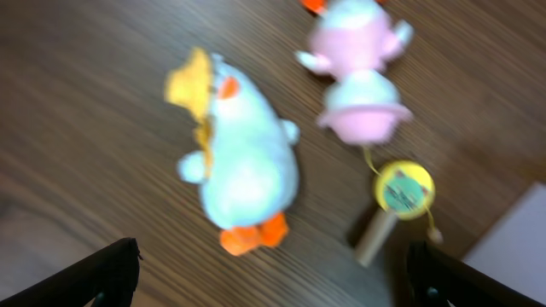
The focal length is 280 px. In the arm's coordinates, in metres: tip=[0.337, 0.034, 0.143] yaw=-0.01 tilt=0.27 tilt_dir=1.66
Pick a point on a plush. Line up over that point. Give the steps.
Plush: at (241, 169)
Going straight down, the gripper lands at: (276, 178)
Gap right in the image ≈ -0.023 m
Gap up in the image ≈ 0.007 m
Image right, in the arm's axes = (cos(yaw), sin(yaw)) = (cos(-0.01), sin(-0.01)) = (1.000, -0.010)
Image up, in the arm's axes = (-sin(yaw), cos(yaw)) = (0.010, 1.000)
Move = gap right × image right + gap up × image up = -0.023 × (1.000, -0.010) + 0.007 × (0.010, 1.000) = (-0.023, 0.007) m
New position = tip + move = (0.337, 0.034) + (-0.023, 0.007) = (0.314, 0.041) m
Distance to move = √((-0.023)² + 0.007²) = 0.024 m
Lined up before moving (within 0.02 m)? 0.024 ≥ 0.02, so no
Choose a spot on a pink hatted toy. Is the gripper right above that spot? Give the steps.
Pink hatted toy: at (357, 43)
Going straight down, the gripper lands at: (276, 178)
Gap right in the image ≈ 0.052 m
Gap up in the image ≈ 0.091 m
Image right, in the arm's axes = (cos(yaw), sin(yaw)) = (cos(-0.01), sin(-0.01)) = (1.000, -0.010)
Image up, in the arm's axes = (-sin(yaw), cos(yaw)) = (0.010, 1.000)
Move = gap right × image right + gap up × image up = 0.052 × (1.000, -0.010) + 0.091 × (0.010, 1.000) = (0.053, 0.090) m
New position = tip + move = (0.337, 0.034) + (0.053, 0.090) = (0.390, 0.124) m
Distance to move = √(0.053² + 0.090²) = 0.104 m
Lined up (within 0.02 m)? 0.104 ≥ 0.02, so no
